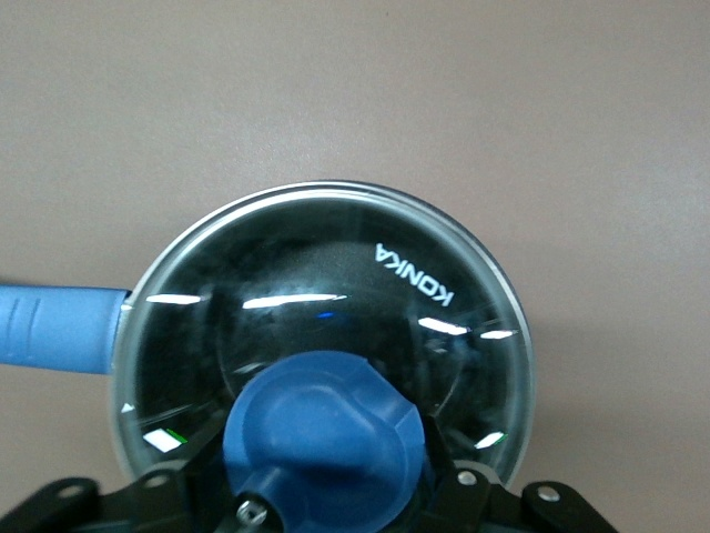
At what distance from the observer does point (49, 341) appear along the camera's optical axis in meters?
0.194

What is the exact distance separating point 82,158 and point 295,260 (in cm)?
17.7

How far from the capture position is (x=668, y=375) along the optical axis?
0.269 m

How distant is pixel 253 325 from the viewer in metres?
0.176

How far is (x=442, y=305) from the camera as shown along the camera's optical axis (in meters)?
0.174

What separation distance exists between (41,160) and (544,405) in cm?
34.4

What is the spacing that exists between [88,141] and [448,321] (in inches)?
9.35

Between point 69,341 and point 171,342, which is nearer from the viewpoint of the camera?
point 171,342

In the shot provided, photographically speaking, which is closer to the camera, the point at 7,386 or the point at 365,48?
the point at 365,48

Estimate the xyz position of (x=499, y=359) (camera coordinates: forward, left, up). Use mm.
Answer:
(172, -57, -35)

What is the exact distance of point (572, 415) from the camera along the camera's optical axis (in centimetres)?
27.1

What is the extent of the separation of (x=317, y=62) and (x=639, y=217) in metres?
0.214

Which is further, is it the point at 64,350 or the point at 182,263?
the point at 64,350

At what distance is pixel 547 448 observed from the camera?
272 mm

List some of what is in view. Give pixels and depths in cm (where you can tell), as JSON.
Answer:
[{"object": "glass lid", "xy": [333, 289]}, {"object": "blue knob", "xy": [324, 440], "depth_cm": 11.6}]

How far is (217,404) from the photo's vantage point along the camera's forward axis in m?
0.178

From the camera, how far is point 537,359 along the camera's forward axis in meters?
0.266

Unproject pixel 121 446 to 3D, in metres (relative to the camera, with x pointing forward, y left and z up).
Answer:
(0.170, 0.095, -0.070)
